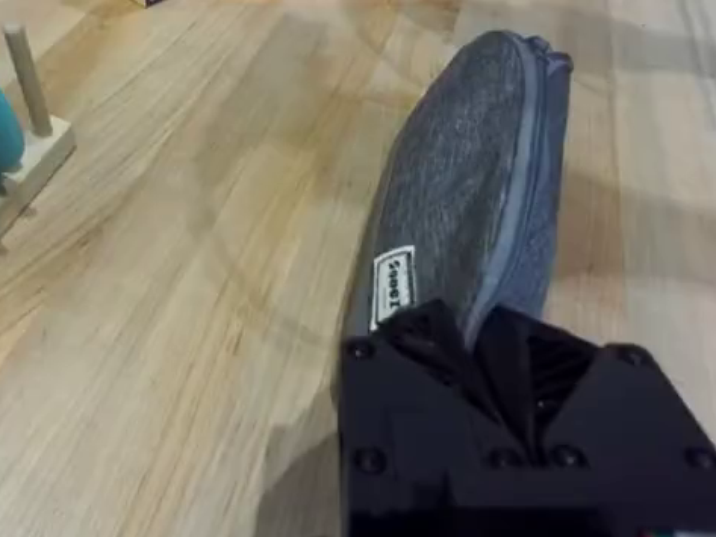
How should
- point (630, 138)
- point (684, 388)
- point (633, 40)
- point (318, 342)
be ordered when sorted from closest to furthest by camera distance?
1. point (318, 342)
2. point (684, 388)
3. point (630, 138)
4. point (633, 40)

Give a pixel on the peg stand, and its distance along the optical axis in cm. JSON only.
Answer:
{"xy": [11, 198], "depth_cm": 24.0}

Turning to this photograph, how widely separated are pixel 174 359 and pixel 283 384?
48mm

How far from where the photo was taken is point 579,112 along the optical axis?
42.2 centimetres

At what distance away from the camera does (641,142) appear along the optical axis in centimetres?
41.9

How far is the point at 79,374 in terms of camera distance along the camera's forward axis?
217mm

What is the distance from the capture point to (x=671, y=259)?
352 mm

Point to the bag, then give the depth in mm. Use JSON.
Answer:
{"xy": [468, 194], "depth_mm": 222}

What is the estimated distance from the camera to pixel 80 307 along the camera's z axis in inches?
9.18

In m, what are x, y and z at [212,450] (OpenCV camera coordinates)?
(-0.058, 0.072, 0.214)

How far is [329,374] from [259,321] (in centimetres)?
4.0

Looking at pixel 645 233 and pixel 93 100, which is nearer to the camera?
pixel 93 100

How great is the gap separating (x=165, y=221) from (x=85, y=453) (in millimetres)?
116

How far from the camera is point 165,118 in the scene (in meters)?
0.310

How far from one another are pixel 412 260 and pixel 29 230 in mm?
176

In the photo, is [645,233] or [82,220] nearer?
[82,220]

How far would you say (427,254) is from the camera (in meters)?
0.221

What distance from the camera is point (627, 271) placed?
1.102ft

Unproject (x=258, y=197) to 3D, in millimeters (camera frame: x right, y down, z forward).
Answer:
(-54, -38, 294)
